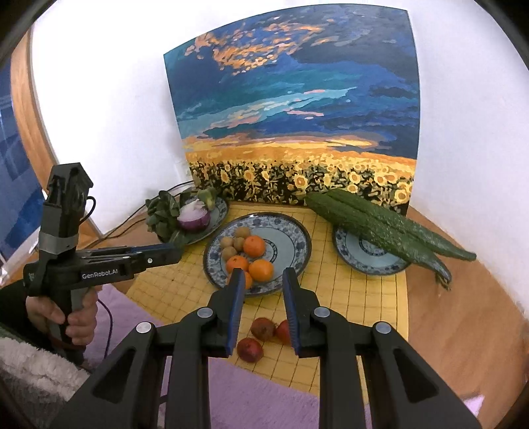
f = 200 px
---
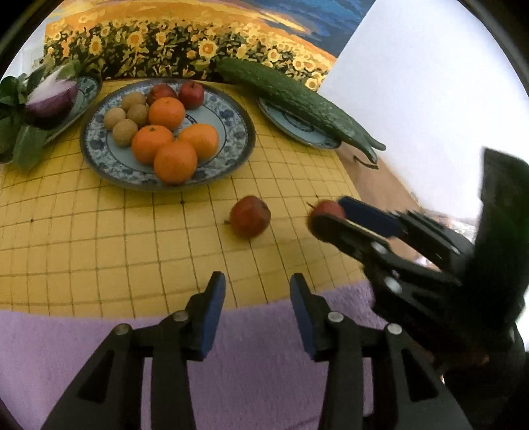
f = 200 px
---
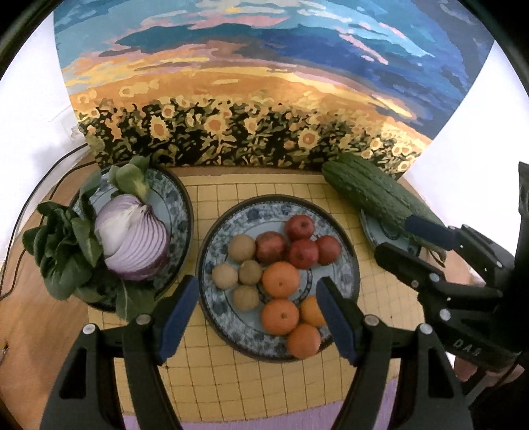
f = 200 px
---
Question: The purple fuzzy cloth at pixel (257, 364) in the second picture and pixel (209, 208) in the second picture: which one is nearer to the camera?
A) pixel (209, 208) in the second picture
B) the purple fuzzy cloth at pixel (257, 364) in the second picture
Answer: B)

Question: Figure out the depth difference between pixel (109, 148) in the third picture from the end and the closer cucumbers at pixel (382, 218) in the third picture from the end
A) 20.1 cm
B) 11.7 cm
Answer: B)

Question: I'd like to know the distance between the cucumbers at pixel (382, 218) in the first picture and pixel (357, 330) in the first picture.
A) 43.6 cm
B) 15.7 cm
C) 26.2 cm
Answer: C)

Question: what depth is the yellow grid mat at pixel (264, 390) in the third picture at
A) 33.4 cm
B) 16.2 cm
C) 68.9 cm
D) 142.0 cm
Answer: B)

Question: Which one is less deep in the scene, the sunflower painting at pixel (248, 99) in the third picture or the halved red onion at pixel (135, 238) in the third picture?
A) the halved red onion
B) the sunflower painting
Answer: A)

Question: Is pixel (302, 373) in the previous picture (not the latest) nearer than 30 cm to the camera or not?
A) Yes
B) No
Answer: A)

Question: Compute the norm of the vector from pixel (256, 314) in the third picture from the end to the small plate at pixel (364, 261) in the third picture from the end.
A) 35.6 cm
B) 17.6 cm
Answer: B)

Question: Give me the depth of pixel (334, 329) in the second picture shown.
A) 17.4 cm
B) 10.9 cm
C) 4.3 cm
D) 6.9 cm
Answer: D)

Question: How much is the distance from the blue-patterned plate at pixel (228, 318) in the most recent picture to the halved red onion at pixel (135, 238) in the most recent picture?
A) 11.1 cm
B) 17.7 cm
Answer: A)

